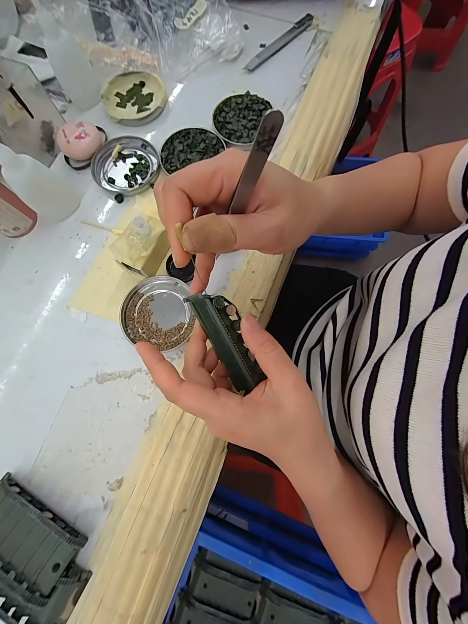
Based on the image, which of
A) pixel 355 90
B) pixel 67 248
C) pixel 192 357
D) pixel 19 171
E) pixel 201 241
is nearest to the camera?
pixel 201 241

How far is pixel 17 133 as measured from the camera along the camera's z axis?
270 mm

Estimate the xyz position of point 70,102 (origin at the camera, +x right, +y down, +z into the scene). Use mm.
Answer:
(-216, -276, 321)

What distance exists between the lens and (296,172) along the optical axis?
29.2 cm

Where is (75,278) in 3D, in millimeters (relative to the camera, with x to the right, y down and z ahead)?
(-176, -38, 271)

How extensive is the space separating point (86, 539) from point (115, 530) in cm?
2.3

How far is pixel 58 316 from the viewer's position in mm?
260

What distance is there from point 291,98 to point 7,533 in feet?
1.80

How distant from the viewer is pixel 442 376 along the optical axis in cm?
15.9

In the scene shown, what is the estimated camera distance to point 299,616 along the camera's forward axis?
334mm

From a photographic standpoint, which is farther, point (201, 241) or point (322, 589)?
point (322, 589)

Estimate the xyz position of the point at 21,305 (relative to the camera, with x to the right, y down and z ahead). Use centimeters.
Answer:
(-23.1, -0.7, 26.5)

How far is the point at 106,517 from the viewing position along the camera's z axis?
218 mm

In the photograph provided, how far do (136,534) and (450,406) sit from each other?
260mm

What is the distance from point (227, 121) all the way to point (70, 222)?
228 millimetres

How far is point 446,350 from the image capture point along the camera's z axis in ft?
0.53

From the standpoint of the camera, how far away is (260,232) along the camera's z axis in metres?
0.15

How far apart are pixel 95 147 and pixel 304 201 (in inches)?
10.98

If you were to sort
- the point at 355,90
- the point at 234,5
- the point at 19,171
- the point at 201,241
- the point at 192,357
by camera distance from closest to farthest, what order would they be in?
the point at 201,241
the point at 192,357
the point at 19,171
the point at 355,90
the point at 234,5

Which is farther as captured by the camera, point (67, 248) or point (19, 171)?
point (67, 248)

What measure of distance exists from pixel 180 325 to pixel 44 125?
284 mm

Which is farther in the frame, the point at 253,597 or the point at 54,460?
the point at 253,597

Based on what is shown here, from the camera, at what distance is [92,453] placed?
0.23m
